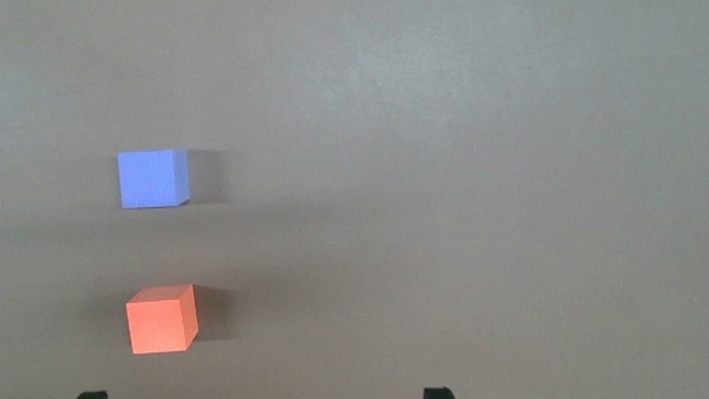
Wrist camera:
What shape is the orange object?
A cube
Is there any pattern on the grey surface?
No, it looks plain grey, with only soft shadows and a faint sheen.
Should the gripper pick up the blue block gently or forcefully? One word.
Gently
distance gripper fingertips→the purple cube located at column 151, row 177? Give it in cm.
Right now, the purple cube located at column 151, row 177 is 43.4 cm from the gripper tips.
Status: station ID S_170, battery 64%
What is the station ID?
S_170
